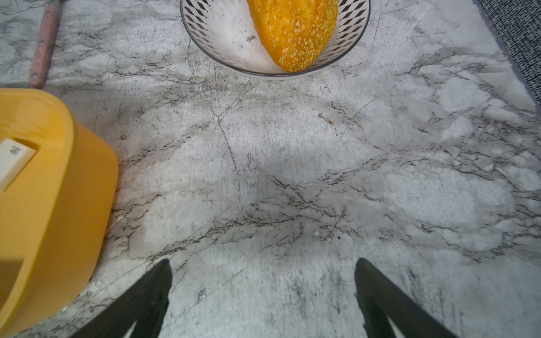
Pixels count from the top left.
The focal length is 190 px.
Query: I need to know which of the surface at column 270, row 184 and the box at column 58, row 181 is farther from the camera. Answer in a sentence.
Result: Looking at the surface at column 270, row 184 and the box at column 58, row 181, the one further back is the surface at column 270, row 184.
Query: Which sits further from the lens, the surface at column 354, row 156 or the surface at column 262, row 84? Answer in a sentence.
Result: Checking the surface at column 262, row 84 against the surface at column 354, row 156, the farther from the camera turns out to be the surface at column 262, row 84.
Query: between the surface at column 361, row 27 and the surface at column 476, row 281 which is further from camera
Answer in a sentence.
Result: Comparing the surface at column 476, row 281 and the surface at column 361, row 27, the more distant object is the surface at column 361, row 27.
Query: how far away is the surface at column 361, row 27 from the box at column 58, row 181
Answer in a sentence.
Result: The direct distance between the box at column 58, row 181 and the surface at column 361, row 27 works out to 28.1 centimeters.
